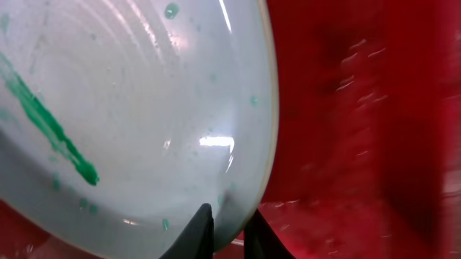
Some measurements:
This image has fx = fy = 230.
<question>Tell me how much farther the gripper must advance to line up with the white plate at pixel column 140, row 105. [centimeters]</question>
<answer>1.7</answer>
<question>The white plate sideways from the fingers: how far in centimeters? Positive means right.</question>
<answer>-3.5</answer>
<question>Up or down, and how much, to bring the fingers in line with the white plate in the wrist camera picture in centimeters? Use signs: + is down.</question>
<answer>-4.1</answer>
